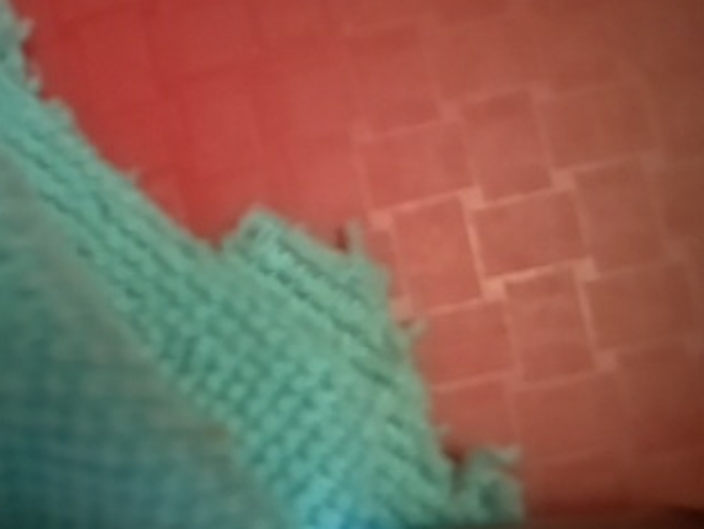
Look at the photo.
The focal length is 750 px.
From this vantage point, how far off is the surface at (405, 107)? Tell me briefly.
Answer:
Close to 7.4 cm.
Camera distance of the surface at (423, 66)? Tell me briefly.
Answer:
7.5 cm or so.
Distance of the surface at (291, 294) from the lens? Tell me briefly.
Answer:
The surface at (291, 294) sits about 6.7 cm away.
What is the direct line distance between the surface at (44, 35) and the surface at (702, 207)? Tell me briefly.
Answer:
I get 6.4 cm.
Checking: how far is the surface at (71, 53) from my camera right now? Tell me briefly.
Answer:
It's about 7.1 cm away.
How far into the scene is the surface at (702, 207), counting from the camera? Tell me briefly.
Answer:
Close to 7.5 cm.
